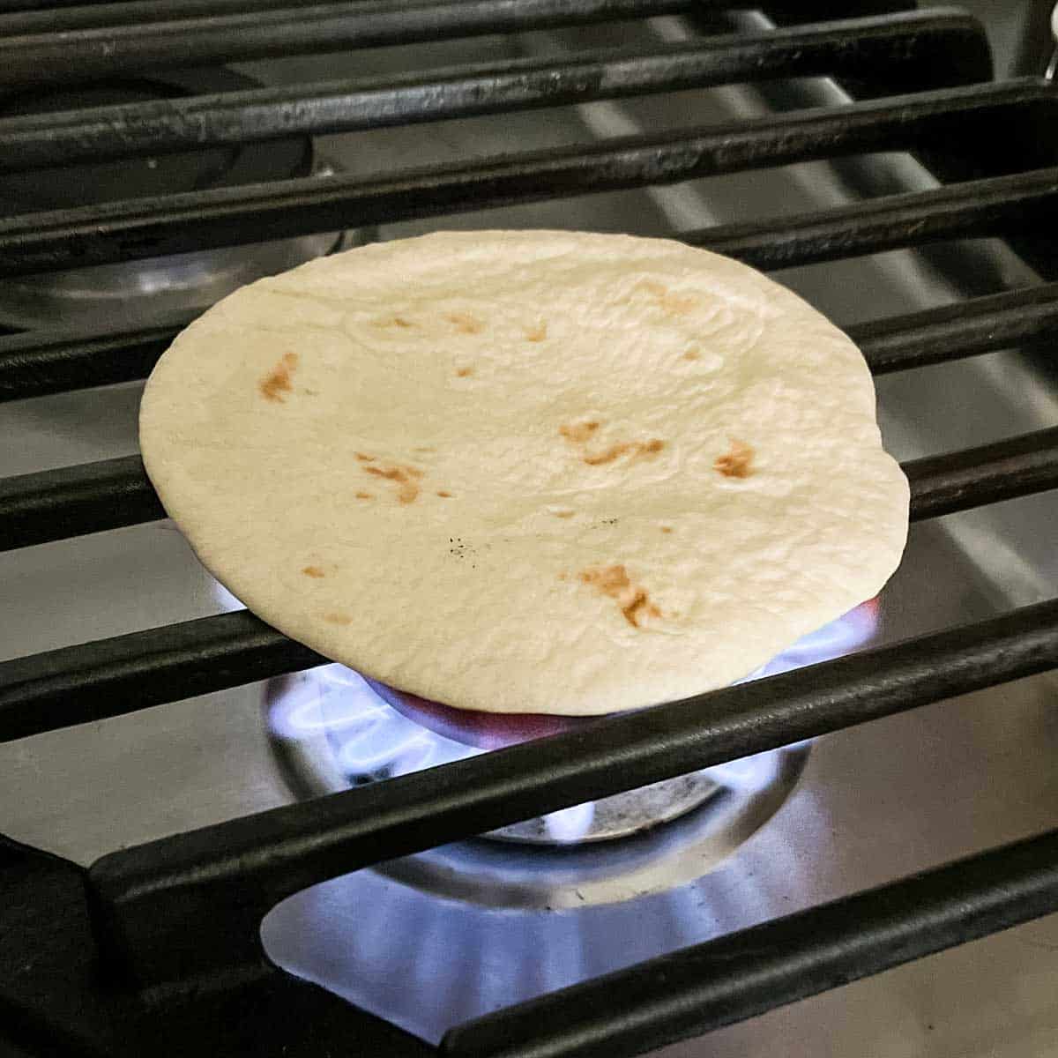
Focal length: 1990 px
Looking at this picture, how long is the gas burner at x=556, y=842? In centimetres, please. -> 10.2
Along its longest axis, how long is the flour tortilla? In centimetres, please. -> 16.6
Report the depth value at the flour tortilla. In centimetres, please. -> 43.1
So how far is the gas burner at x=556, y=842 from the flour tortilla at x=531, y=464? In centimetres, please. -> 8.2
